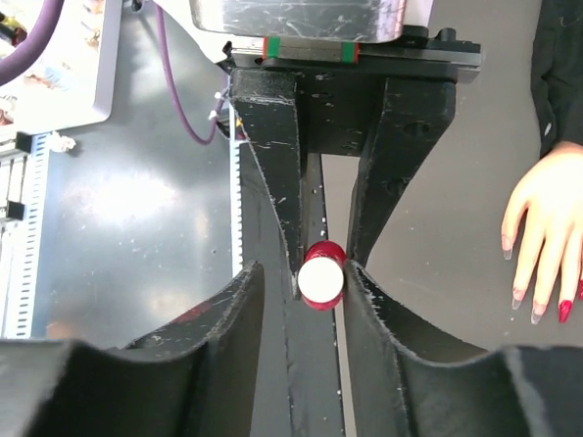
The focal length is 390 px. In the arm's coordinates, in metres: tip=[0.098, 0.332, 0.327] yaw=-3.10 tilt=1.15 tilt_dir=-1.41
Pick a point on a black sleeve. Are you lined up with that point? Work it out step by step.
Black sleeve: at (580, 42)
Going straight down, the gripper lands at: (376, 301)
Offset right in the picture ≈ 0.234 m
Offset up in the picture ≈ 0.269 m
Picture right, in the arm's axes = (cos(yaw), sin(yaw)) = (cos(-3.10), sin(-3.10)) = (-0.999, -0.042)
Picture up, in the arm's axes = (-sin(yaw), cos(yaw)) = (0.042, -0.999)
Move = offset right · picture right + offset up · picture up = 0.234 · (-0.999, -0.042) + 0.269 · (0.042, -0.999) = (-0.222, -0.279) m
Target = tip + move = (0.098, 0.332) + (-0.222, -0.279) = (-0.124, 0.053) m
Length of the move = √((-0.222)² + (-0.279)²) = 0.357 m
Lined up (within 0.02 m)? 0.357 ≥ 0.02, so no
